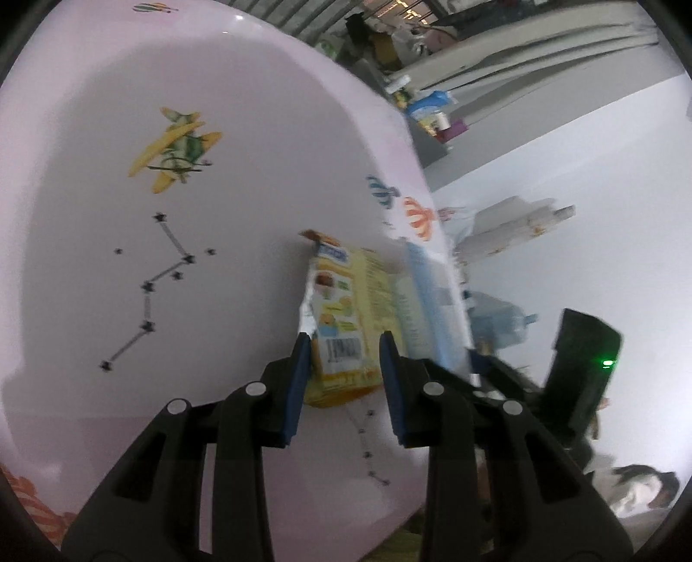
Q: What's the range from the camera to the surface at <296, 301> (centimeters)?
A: Roughly 13.6cm from the viewpoint.
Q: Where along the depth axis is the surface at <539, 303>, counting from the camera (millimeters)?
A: The camera is 1371mm from the surface at <539, 303>.
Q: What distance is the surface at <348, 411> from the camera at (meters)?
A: Depth: 0.132m.
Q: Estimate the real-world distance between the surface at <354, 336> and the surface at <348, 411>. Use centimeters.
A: Just about 4.5cm.
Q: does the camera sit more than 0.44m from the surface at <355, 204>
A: Nope
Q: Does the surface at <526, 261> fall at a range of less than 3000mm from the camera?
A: Yep
